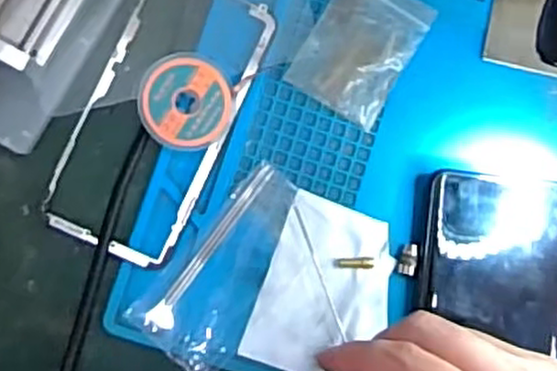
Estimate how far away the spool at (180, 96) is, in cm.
35.6
